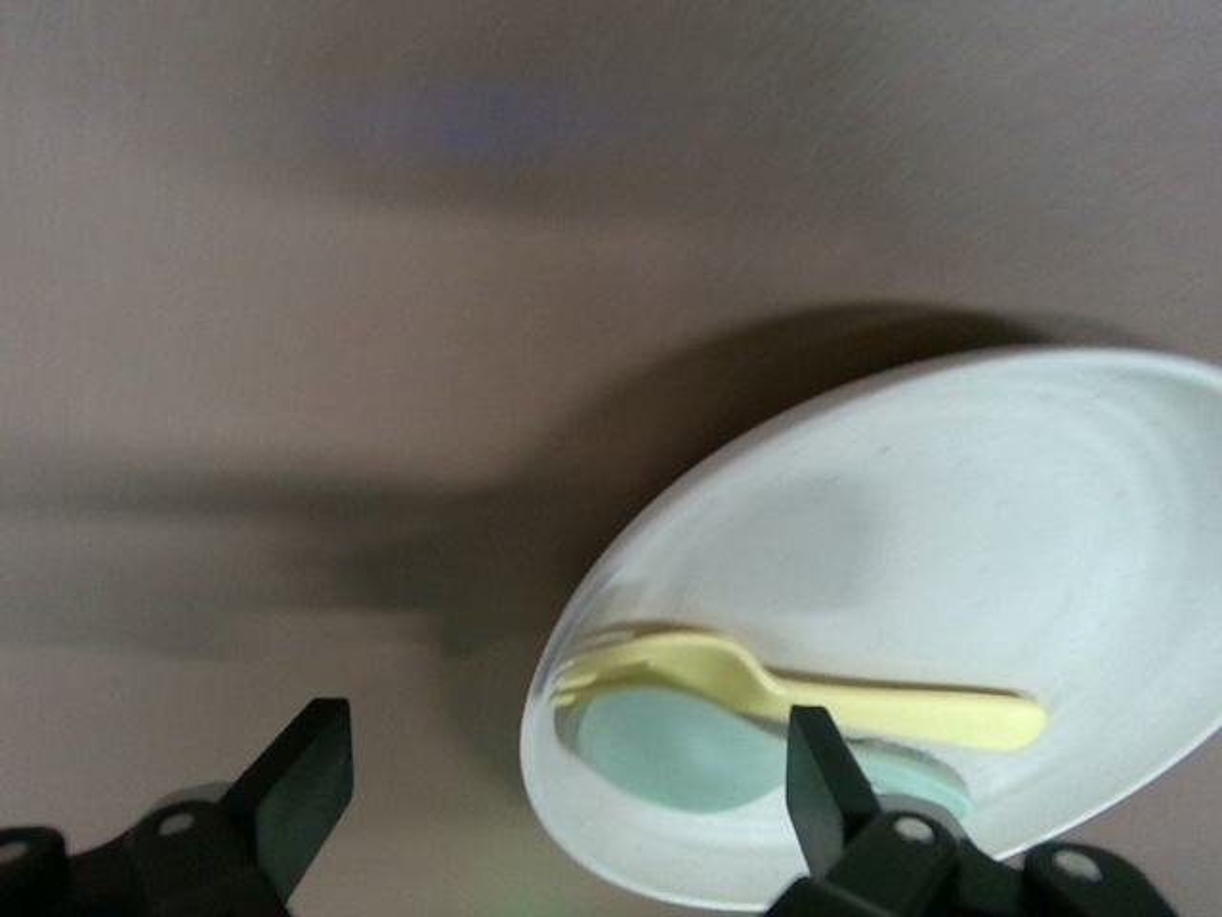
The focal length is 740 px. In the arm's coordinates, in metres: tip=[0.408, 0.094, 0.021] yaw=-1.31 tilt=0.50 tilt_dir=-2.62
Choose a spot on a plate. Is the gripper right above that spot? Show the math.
Plate: at (991, 480)
Going straight down, the gripper lands at: (563, 682)
Error right in the picture ≈ 0.106 m
Error up in the picture ≈ 0.041 m
Picture right, in the arm's axes = (cos(yaw), sin(yaw)) = (cos(-1.31), sin(-1.31)) = (0.258, -0.966)
Picture up, in the arm's axes = (-sin(yaw), cos(yaw)) = (0.966, 0.258)
Move = error right × picture right + error up × picture up = 0.106 × (0.258, -0.966) + 0.041 × (0.966, 0.258) = (0.067, -0.092) m
Target = tip + move = (0.408, 0.094) + (0.067, -0.092) = (0.475, 0.002) m
Distance to move = √(0.067² + (-0.092)²) = 0.114 m
Lined up (within 0.02 m)? 0.114 ≥ 0.02, so no
